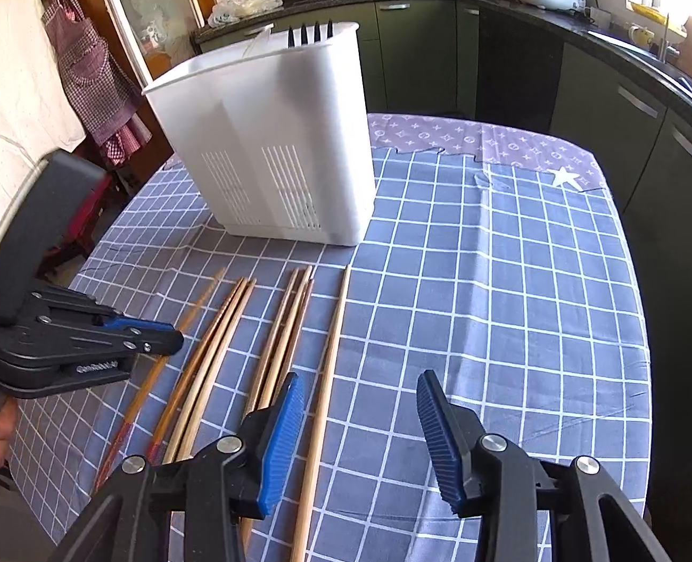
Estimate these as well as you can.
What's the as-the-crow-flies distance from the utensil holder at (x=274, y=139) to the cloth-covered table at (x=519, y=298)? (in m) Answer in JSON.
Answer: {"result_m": 0.192}
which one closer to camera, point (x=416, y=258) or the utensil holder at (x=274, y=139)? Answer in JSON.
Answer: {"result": "utensil holder at (x=274, y=139)"}
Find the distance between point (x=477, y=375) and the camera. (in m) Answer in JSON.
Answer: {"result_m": 0.181}
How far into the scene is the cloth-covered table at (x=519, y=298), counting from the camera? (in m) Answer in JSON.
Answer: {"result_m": 0.206}
